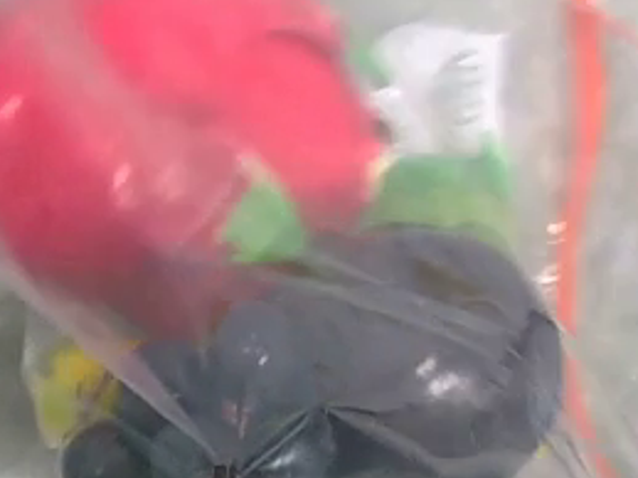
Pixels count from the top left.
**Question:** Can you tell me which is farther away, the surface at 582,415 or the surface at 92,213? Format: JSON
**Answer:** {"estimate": "surface at 582,415"}

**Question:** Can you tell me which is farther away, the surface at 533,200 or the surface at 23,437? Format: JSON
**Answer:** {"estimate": "surface at 533,200"}

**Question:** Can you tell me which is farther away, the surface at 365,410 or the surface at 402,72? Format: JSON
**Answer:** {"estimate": "surface at 402,72"}

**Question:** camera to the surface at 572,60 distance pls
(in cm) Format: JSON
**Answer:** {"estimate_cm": 36.7}

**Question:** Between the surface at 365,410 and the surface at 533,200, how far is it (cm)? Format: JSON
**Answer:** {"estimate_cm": 22.0}

